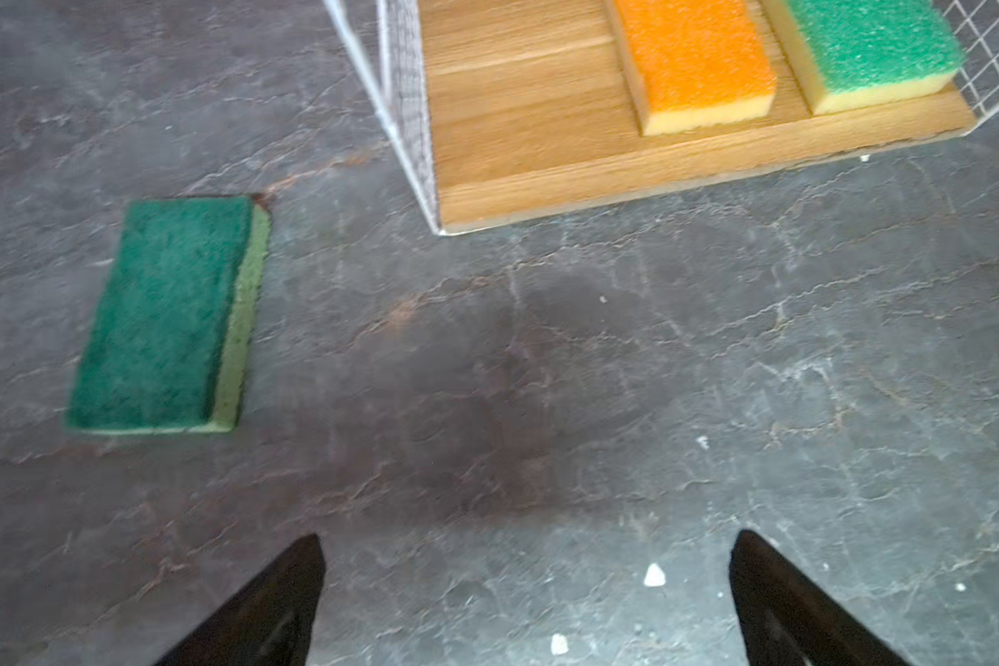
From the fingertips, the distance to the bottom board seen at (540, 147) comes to 19.5 cm.
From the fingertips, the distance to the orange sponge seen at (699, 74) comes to 22.7 cm.
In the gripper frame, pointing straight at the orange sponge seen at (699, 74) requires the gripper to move up.
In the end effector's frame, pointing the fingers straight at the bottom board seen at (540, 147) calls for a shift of 1.1 cm right and 6.6 cm up.
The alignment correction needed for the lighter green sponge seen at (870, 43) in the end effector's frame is 18.1 cm right and 11.3 cm up.
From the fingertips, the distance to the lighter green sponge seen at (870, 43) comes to 28.4 cm.
